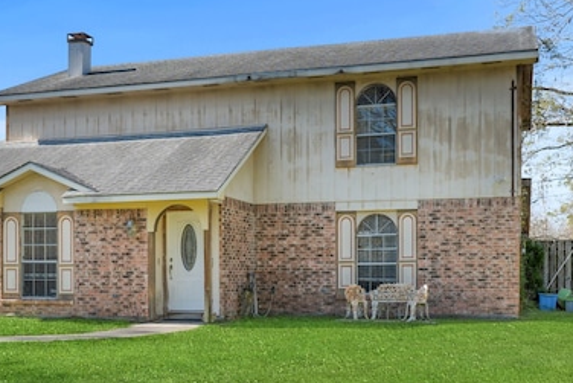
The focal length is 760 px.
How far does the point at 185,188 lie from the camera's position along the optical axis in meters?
14.5

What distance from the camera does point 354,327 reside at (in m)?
13.8

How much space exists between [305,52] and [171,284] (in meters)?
6.70

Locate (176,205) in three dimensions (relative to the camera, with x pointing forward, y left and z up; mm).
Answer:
(15464, 2258, -282)

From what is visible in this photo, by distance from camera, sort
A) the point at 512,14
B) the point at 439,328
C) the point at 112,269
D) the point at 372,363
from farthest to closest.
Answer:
1. the point at 512,14
2. the point at 112,269
3. the point at 439,328
4. the point at 372,363

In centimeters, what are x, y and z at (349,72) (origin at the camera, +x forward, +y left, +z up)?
(1617, -132, 249)

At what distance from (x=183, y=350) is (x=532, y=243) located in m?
11.7

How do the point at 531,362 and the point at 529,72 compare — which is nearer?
the point at 531,362

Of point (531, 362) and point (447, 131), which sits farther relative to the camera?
point (447, 131)

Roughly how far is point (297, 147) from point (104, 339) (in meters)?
6.74

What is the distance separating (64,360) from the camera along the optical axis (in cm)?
973

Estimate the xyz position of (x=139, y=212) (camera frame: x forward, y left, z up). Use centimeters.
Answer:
(1531, 298, -43)

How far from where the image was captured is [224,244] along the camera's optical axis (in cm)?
1540

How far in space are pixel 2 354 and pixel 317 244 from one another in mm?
7912

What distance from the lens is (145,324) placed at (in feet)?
48.3

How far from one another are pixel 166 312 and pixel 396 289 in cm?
481

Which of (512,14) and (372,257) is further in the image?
(512,14)

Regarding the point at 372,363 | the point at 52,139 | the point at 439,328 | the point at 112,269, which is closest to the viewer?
the point at 372,363

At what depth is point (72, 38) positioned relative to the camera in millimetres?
20729

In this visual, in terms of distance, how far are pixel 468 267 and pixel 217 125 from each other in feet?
21.1

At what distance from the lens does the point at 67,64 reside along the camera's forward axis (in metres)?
20.8

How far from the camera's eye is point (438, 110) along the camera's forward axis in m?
16.2

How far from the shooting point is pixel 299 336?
40.5ft
